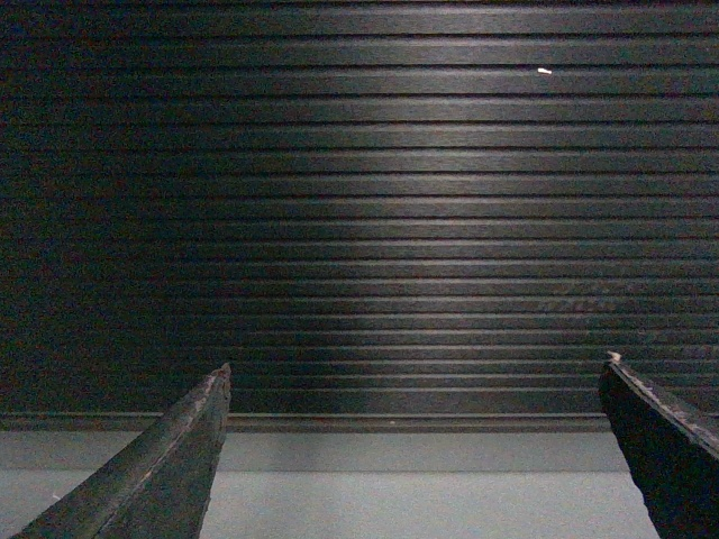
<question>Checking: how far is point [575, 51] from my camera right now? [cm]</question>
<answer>35.9 centimeters</answer>
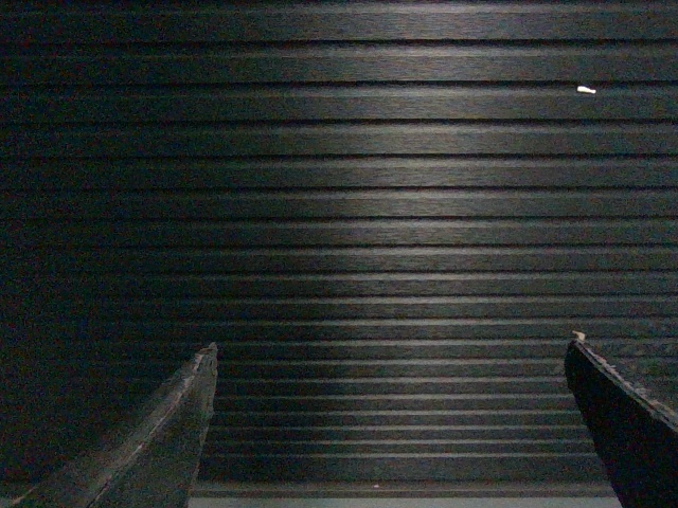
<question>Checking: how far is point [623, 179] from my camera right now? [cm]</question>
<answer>28.8 centimeters</answer>
